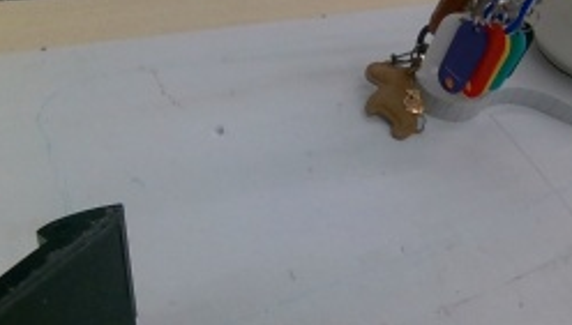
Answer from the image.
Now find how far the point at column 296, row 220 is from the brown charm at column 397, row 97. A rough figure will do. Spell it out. Twelve centimetres
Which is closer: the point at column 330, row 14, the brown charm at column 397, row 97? The brown charm at column 397, row 97
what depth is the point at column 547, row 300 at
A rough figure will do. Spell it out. Twenty-six centimetres
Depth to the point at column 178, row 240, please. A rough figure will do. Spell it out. Twenty-five centimetres
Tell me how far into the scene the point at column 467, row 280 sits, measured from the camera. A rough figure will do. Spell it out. Twenty-six centimetres
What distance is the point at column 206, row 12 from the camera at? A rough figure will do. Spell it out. Forty centimetres
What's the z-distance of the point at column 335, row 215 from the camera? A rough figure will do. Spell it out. Twenty-eight centimetres
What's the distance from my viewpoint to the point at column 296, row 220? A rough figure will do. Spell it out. Twenty-seven centimetres
